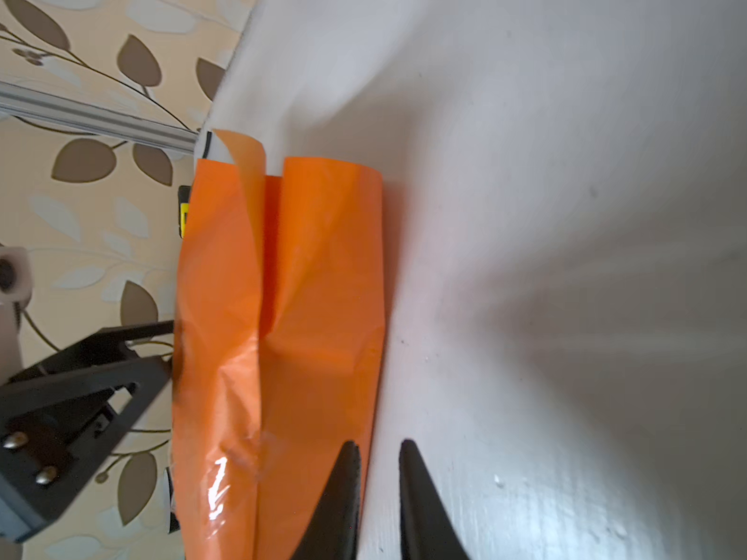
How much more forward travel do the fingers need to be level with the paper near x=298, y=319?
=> 4.4 cm
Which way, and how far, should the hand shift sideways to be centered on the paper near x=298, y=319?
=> left: 3.2 cm
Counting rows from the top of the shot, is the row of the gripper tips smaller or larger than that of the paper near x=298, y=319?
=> larger
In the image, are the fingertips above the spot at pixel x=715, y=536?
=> yes
